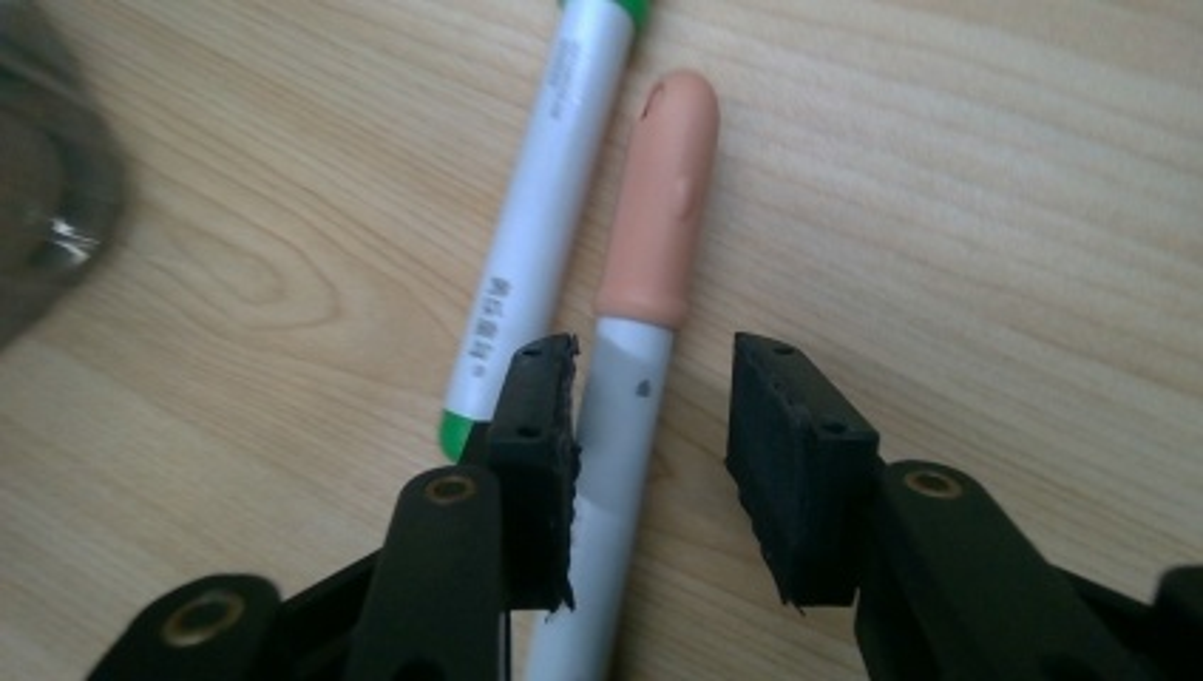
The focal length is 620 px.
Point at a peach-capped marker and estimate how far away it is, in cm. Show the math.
Position in the image: (653, 214)
Edges: (588, 371), (661, 385)
Span in pixels = √((661 - 588)² + (385 - 371)²) = 74 px
Real span ≈ 1.3 cm
Depth = focal length · real span / span in pixels = 620 · 1.3 / 74 = 10.9 cm
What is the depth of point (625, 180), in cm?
11.1
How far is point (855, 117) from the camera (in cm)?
12.1
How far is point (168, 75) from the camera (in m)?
0.14
